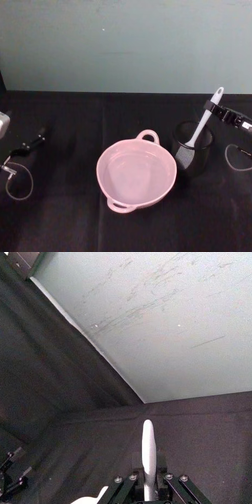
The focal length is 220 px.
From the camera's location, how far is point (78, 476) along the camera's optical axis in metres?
0.49

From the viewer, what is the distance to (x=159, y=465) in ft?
0.47

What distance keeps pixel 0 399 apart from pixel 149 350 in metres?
0.61

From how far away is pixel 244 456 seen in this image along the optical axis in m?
0.28

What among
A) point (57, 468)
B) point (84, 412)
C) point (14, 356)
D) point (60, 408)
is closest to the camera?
point (57, 468)

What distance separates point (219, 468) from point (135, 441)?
19.3 centimetres

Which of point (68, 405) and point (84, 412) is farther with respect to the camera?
point (68, 405)

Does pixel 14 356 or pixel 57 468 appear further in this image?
pixel 14 356

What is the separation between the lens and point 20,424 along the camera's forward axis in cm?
89.1

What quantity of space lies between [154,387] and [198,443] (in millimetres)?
630

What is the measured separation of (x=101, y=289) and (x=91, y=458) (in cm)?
54.1

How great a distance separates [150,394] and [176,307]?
486 mm

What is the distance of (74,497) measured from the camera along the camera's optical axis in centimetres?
45.2

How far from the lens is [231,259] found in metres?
0.49

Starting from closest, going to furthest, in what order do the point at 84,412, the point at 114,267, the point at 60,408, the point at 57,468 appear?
the point at 57,468 < the point at 114,267 < the point at 84,412 < the point at 60,408

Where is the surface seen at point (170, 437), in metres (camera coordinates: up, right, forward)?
(-0.110, 0.083, 0.394)

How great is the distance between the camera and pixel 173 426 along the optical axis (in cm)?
40.6

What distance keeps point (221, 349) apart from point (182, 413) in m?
0.36

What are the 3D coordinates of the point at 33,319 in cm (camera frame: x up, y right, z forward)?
(23.5, -36.9, 86.6)

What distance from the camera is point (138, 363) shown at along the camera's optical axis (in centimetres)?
90.8

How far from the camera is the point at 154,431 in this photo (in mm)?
432

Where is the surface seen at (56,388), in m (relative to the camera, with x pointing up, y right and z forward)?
(-0.045, -0.304, 0.949)
